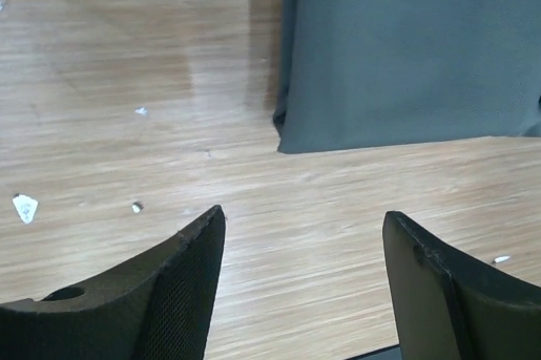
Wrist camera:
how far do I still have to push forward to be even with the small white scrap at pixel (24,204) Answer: 0.024 m.
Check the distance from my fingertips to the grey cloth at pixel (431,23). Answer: 0.093 m.
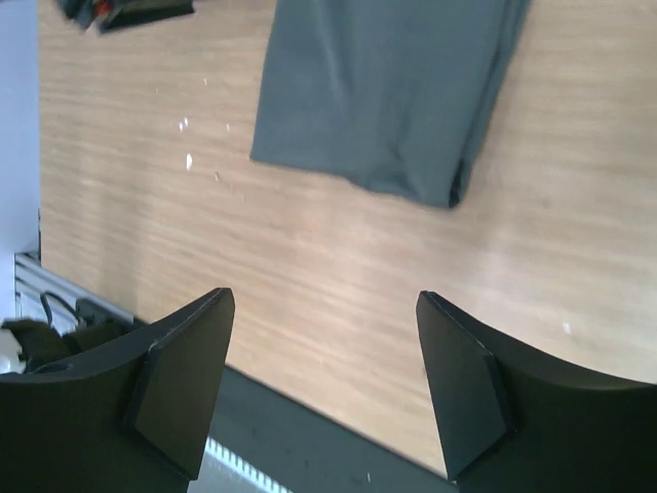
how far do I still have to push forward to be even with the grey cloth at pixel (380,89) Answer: 0.207 m.
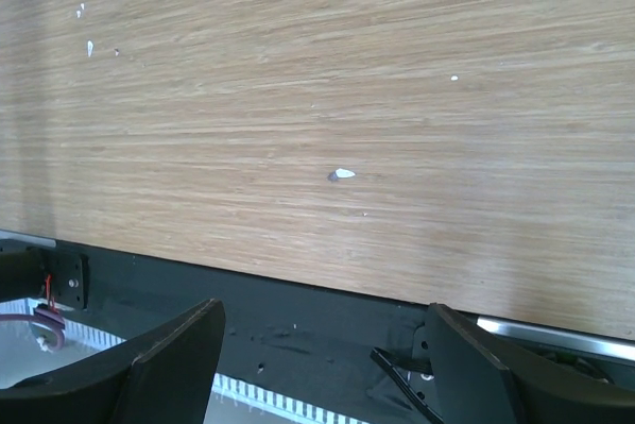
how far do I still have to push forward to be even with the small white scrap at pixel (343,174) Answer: 0.176 m.
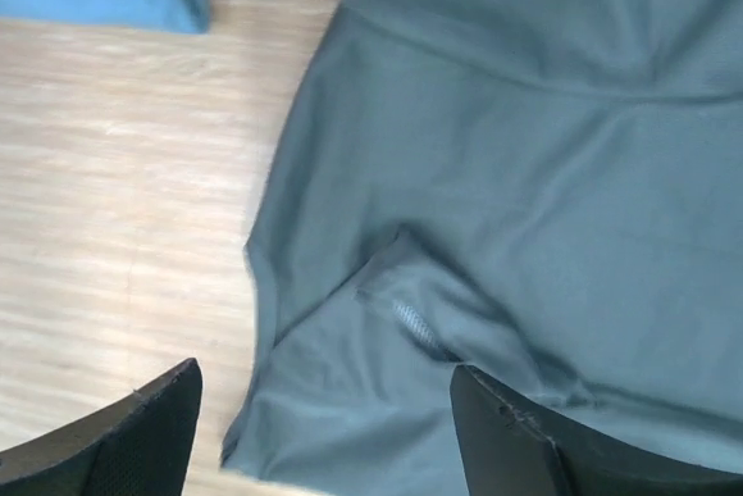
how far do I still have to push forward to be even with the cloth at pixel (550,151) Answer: 0.122 m.
